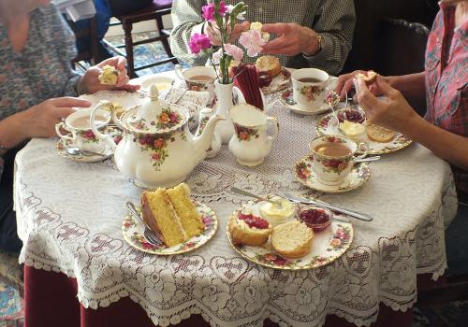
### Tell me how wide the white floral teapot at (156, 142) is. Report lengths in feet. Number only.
0.7

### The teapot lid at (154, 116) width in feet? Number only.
0.4

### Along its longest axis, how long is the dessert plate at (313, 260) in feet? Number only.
0.6

